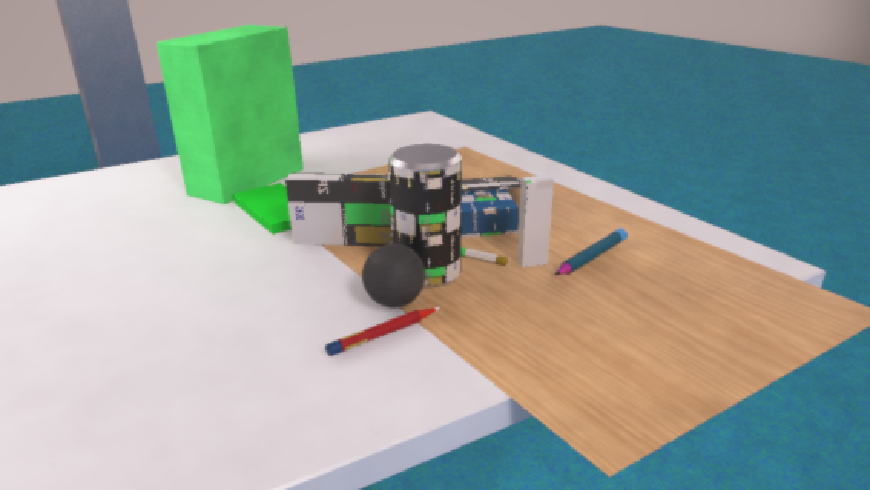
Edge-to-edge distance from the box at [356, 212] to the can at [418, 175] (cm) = 2.9
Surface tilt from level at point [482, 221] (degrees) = 90
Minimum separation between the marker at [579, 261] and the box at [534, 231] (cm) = 1.8
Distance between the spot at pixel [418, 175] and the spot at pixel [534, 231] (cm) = 14.0
